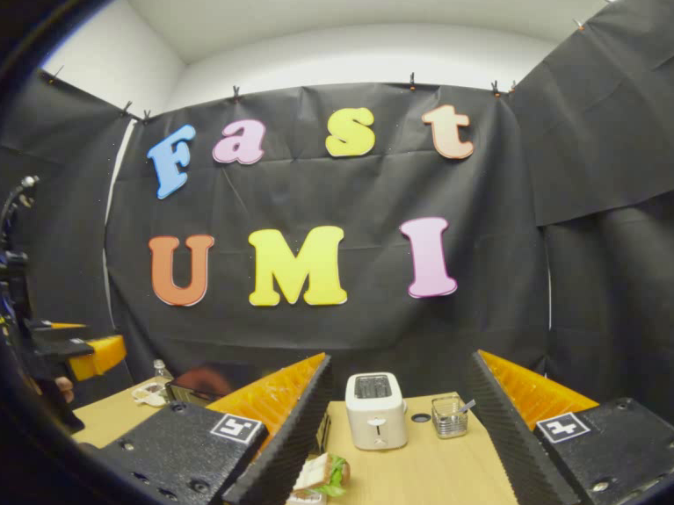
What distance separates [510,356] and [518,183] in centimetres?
73.6

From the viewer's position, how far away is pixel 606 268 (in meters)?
0.50

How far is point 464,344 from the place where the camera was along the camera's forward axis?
0.88m

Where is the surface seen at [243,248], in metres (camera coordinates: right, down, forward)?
(-0.345, -0.017, 1.000)

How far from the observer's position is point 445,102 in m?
0.96

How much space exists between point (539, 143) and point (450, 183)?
1.280 ft

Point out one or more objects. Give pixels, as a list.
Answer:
- sandwich (322,475)

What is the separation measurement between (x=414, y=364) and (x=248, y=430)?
961 millimetres

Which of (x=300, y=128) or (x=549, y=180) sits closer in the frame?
(x=549, y=180)

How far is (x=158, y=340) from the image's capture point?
937 mm

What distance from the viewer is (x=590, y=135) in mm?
484

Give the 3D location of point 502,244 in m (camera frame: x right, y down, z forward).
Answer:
(0.577, -0.031, 0.871)

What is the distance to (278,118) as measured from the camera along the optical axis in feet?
3.41

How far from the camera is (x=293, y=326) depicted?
960mm

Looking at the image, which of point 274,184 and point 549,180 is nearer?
point 549,180

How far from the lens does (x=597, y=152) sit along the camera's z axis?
0.47 meters

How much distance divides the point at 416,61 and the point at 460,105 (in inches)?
14.52
